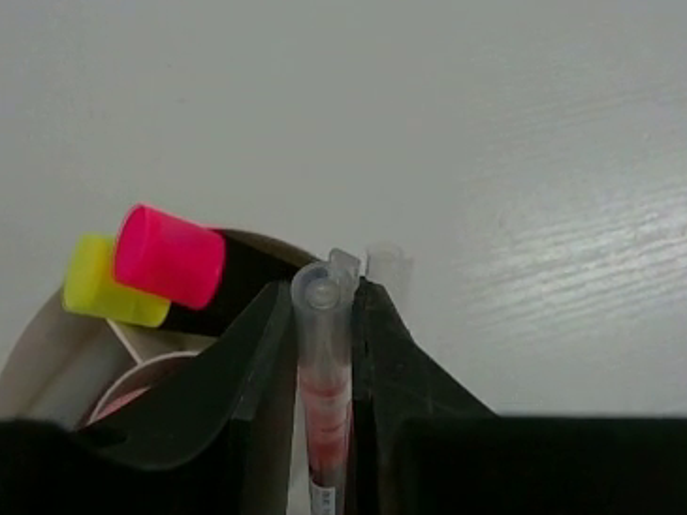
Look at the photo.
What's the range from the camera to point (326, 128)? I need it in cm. 35.1
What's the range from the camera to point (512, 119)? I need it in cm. 34.9
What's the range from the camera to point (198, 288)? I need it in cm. 24.3
